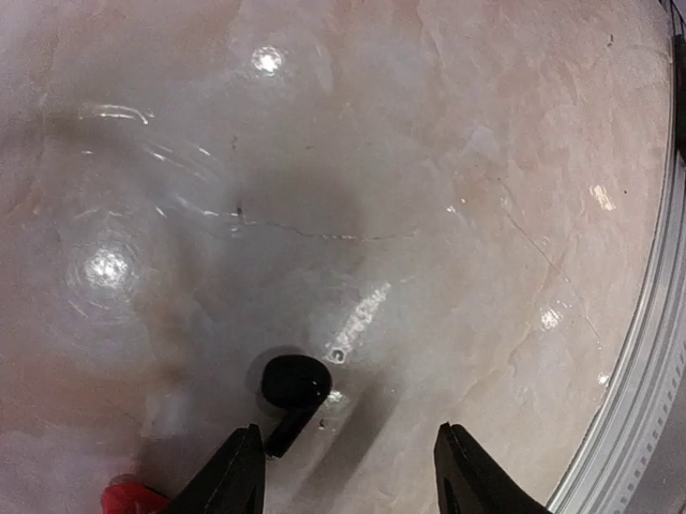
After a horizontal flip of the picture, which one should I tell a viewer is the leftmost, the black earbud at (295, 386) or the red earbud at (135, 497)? the black earbud
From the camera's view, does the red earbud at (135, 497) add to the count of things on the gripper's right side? no
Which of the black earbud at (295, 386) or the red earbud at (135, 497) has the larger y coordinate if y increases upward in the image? the black earbud
